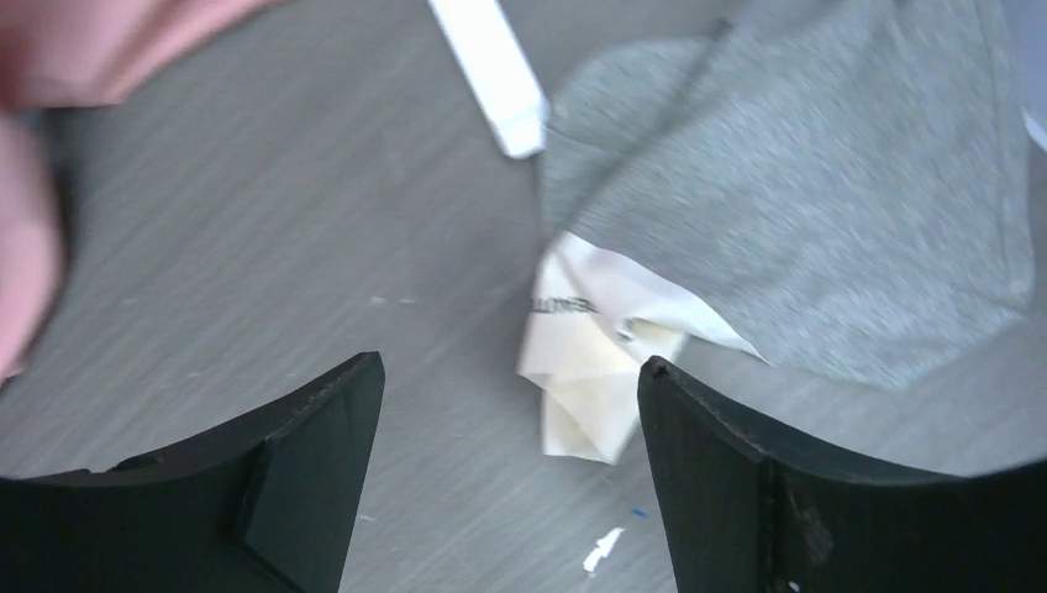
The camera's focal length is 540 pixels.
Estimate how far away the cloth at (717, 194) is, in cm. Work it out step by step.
Physical span ≈ 22.9 cm
Opposite edges: (542, 194), (1026, 194)
Apparent span = 1026 - 542 = 484 px
Distance from the camera = focal length * physical span / apparent span = 540 * 22.9 / 484 = 25.5 cm
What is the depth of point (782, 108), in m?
0.268
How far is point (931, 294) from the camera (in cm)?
25.4
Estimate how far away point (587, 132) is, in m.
0.284
